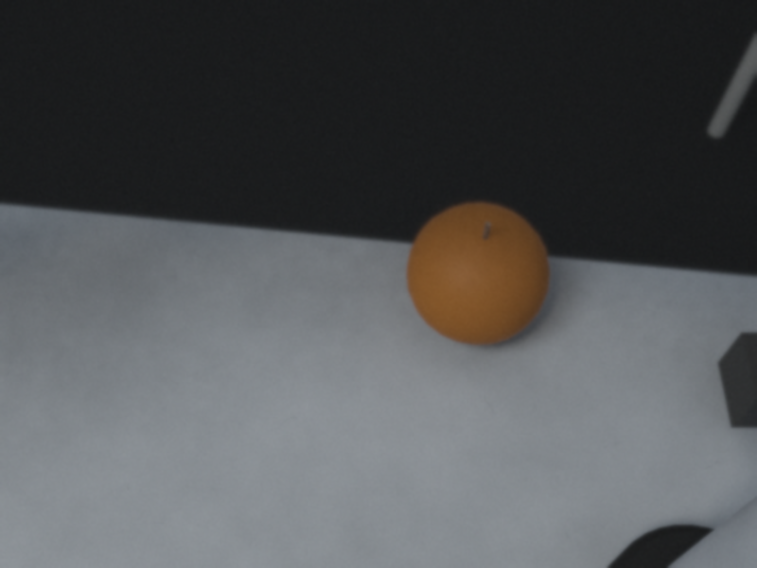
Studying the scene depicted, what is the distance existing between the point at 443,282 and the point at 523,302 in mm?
36

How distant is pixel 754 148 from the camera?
1.515 meters

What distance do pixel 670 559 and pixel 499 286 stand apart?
126 millimetres

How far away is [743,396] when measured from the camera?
15.34 inches

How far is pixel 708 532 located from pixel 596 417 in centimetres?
7.6

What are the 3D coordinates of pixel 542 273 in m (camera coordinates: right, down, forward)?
(0.072, -0.005, 0.389)

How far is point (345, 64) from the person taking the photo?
1.599 meters

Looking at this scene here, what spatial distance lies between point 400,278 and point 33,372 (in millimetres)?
178

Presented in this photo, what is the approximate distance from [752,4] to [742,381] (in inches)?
60.11

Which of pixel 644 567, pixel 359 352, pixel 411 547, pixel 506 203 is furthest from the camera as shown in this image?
pixel 506 203

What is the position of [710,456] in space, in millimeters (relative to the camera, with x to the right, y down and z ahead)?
(147, 77, 396)

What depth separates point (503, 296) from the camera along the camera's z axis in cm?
37.8

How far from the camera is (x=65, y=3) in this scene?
1668 millimetres

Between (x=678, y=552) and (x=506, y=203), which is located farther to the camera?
(x=506, y=203)

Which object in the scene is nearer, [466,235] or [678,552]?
[678,552]

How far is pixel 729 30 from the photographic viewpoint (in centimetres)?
165.7

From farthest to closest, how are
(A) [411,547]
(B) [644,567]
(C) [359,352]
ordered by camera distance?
(C) [359,352] → (A) [411,547] → (B) [644,567]

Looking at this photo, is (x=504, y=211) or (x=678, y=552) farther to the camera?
(x=504, y=211)

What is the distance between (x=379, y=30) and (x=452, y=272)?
1.347 m

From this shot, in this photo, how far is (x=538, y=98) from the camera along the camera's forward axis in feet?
5.132

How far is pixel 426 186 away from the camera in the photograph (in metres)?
1.463

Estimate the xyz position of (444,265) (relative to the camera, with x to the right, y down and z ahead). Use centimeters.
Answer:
(2.8, -0.8, 38.1)

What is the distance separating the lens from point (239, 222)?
1421 millimetres
